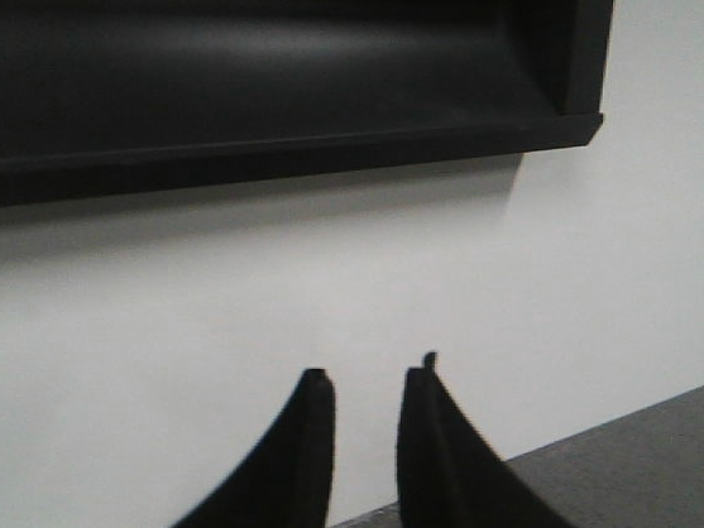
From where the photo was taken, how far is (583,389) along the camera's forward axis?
60.8 centimetres

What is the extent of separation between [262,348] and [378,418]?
0.412ft

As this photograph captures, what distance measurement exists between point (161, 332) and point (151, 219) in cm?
7.6

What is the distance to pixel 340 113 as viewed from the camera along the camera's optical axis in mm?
381

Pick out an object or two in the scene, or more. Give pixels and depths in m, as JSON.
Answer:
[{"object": "black shelf-like ledge", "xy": [282, 72], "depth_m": 0.371}]

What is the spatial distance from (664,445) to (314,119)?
45.8 centimetres

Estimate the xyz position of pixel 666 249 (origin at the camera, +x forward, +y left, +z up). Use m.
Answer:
(0.609, -0.312, 0.014)

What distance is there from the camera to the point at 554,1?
0.42 m

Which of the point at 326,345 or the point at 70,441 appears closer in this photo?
the point at 70,441

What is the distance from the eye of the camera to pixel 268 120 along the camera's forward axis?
361mm

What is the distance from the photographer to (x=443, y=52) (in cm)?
42.1

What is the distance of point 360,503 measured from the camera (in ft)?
1.74

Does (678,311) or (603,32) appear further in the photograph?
(678,311)

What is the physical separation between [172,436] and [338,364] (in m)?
0.13

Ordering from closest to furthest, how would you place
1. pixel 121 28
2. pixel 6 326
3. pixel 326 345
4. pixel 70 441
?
1. pixel 121 28
2. pixel 6 326
3. pixel 70 441
4. pixel 326 345

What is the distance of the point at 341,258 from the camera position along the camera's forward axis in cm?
46.0

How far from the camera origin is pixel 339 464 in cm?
50.9

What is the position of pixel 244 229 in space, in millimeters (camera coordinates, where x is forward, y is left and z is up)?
(422, 73, 24)
